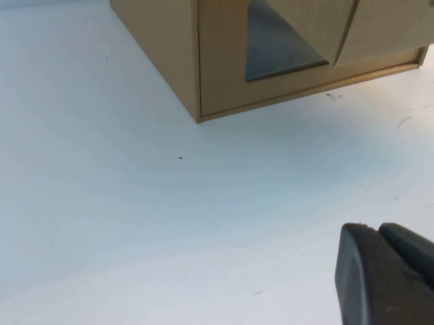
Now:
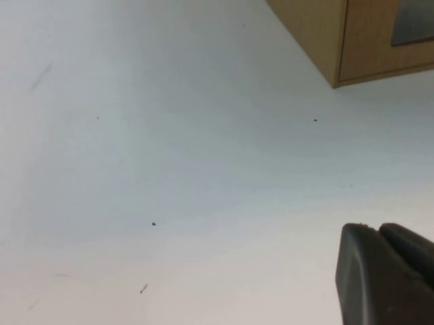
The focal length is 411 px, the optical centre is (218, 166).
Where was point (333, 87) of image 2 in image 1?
[197, 122]
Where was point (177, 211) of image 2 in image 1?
[28, 278]
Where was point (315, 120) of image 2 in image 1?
[181, 157]
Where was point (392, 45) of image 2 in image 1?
[247, 80]
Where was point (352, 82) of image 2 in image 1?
[215, 117]
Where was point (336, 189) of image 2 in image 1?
[201, 231]
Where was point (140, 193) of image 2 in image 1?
out of view
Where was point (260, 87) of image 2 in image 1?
[125, 124]
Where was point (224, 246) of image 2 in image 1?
[83, 312]
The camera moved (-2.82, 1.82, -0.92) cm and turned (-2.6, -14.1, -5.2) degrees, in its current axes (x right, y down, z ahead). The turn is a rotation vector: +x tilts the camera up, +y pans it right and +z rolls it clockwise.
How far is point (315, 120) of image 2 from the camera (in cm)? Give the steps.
Same point in image 1: (181, 157)
Lens distortion: small
With the camera's turn undone = (181, 157) rotated by (2.6, 14.1, 5.2) degrees = (285, 139)
Parallax in x = 285 − 315 = -30 px
Pixels from centre = 285 − 218 = 67 px
Depth = (focal length × move right − pixels from centre × move ahead) ÷ parallax = (411 × (-2.82) − 67 × (-0.92)) ÷ (-30) = (-1159.02 − (-61.64)) ÷ (-30) = -1097.38 ÷ (-30) = 36.6 cm
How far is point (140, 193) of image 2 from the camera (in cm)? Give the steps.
Same point in image 1: out of view, so can't triangulate
Estimated depth ≈ 32.5 cm
